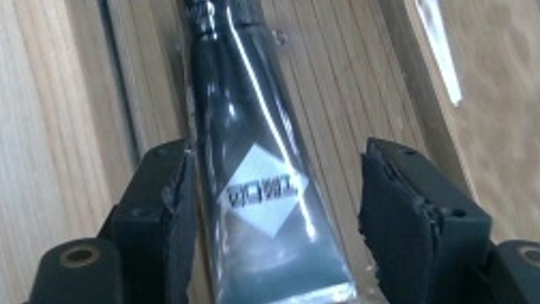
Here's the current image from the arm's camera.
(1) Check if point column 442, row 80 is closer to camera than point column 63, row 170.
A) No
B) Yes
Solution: A
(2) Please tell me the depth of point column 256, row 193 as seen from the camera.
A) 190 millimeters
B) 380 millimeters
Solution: A
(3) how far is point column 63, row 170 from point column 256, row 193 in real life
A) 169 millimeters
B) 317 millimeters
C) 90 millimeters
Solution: C
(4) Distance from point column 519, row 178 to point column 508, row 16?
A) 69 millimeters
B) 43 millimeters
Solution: A
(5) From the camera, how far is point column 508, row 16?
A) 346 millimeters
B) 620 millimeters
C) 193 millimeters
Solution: C
